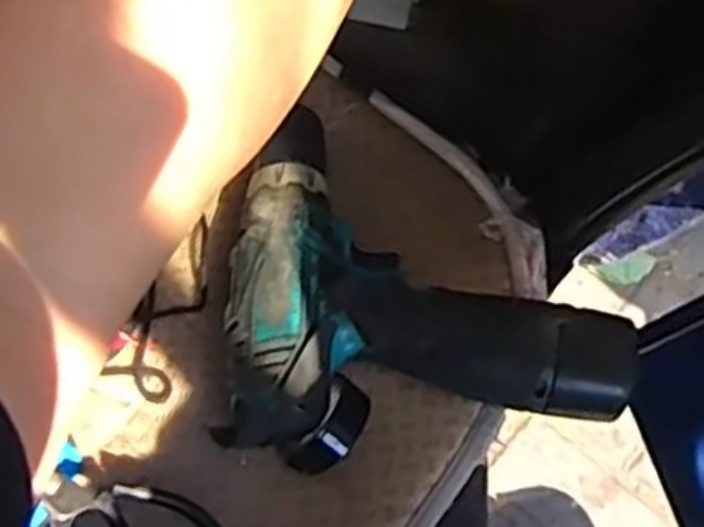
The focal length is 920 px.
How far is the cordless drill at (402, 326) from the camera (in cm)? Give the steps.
Edges: (222, 329), (635, 329)
True size ≈ 20.9 cm
Size in pixels = 635 − 222 = 413 px
Depth = focal length × true size ÷ size in pixels = 920 × 20.9 ÷ 413 = 46.6 cm
